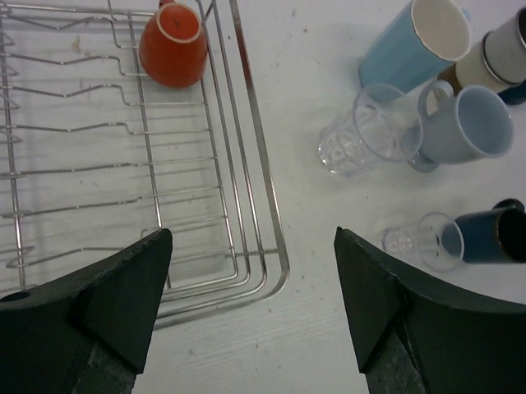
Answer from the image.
Query: With the origin at the light blue mug at (428, 49) and x increasing to the left in the image, is the orange mug at (173, 48)'s x coordinate positive or negative?
Result: positive
Query: Placing cropped thumbnails of the orange mug at (173, 48) and the light blue mug at (428, 49) side by side in their original left-to-right order, which would be at the left end, the orange mug at (173, 48) or the light blue mug at (428, 49)?
Result: the orange mug
Query: Sweeping right in the camera image, does the gripper travel away from or toward the grey-blue cup at (470, 127)?
Result: toward
